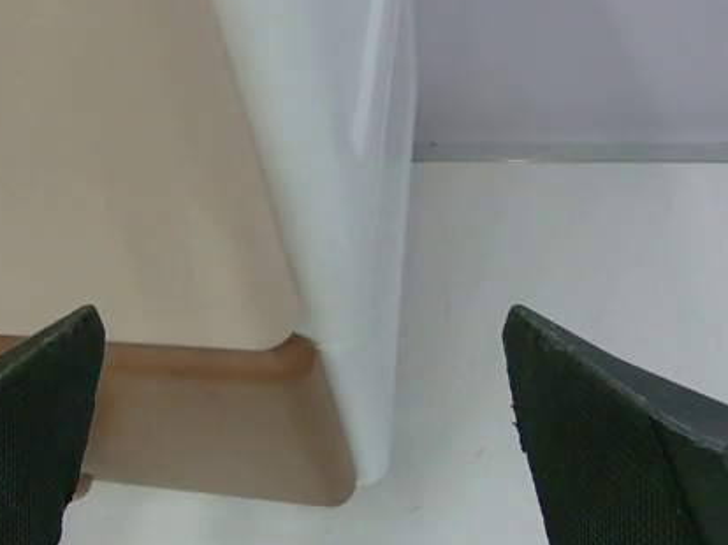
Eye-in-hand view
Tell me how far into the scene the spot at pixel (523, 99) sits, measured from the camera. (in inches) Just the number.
25
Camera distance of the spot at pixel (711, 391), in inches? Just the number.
21
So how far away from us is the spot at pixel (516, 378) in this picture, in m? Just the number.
0.15
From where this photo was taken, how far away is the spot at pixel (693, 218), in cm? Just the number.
61
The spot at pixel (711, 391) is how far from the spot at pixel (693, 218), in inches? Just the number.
6
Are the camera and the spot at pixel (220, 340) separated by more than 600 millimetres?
no
